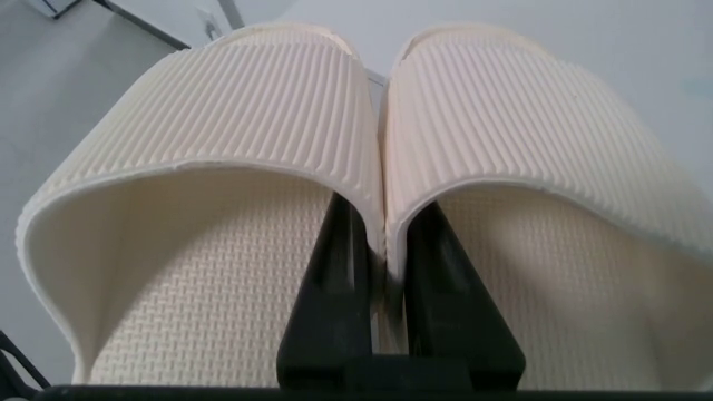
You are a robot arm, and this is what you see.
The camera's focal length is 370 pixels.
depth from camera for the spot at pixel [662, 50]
0.297 metres.
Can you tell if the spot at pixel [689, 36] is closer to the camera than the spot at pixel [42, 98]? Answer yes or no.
Yes.
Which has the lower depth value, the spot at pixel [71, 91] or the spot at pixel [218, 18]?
The spot at pixel [218, 18].
